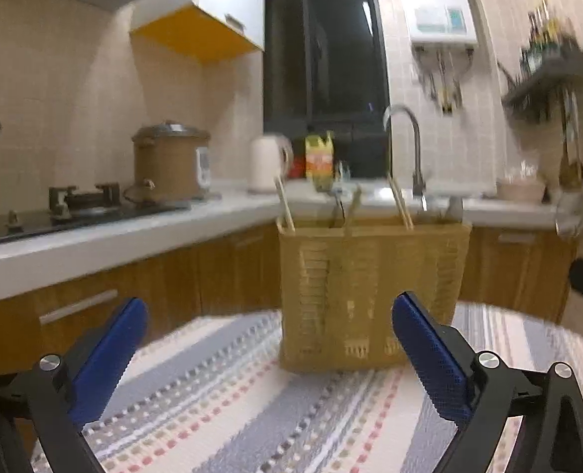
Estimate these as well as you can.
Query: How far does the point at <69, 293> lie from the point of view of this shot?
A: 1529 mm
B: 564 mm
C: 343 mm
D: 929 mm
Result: C
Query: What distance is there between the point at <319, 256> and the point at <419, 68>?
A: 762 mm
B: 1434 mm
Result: B
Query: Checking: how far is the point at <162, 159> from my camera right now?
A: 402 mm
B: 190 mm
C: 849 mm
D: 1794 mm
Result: C
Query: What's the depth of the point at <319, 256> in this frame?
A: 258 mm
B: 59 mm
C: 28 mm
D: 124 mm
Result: A
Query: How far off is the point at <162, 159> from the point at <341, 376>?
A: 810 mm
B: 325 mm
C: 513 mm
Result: A
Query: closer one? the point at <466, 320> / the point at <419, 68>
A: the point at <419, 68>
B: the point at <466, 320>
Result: B
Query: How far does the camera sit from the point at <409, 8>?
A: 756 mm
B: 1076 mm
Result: B
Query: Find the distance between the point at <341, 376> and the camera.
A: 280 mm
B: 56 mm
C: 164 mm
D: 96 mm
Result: A
